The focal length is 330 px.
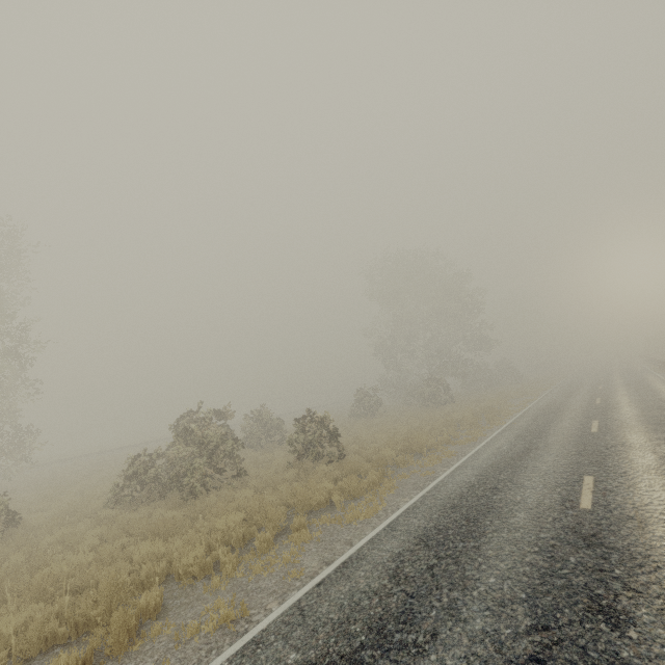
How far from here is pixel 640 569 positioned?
4363 millimetres

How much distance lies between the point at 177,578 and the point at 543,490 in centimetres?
799

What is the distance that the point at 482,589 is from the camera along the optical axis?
4496 millimetres

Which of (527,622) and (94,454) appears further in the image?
(94,454)

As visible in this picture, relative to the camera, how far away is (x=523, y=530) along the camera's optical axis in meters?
5.86

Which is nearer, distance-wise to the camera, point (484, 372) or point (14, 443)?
point (14, 443)

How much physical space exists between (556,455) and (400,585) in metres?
7.42

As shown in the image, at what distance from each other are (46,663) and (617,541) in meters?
8.32

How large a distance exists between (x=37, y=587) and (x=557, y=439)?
48.6 feet

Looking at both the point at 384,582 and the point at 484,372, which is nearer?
the point at 384,582

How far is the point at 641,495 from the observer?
6453 millimetres

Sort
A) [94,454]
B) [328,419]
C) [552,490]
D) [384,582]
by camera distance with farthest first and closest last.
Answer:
1. [94,454]
2. [328,419]
3. [552,490]
4. [384,582]

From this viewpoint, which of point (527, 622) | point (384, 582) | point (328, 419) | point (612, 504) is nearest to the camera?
point (527, 622)

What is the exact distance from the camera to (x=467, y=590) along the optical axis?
4.53 metres

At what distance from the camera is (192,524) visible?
10.1 m

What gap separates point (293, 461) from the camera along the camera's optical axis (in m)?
14.5

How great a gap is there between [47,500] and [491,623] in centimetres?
1922

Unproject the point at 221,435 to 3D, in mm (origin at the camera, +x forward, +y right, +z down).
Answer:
(13344, -4441, 4149)

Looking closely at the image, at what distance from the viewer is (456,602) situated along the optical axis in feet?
14.2

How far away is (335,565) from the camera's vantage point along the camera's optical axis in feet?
19.5

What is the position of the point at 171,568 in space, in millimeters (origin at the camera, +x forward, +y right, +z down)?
(7109, -3432, 5054)

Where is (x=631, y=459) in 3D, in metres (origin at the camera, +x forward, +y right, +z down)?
(8.45, 7.59, 3.24)
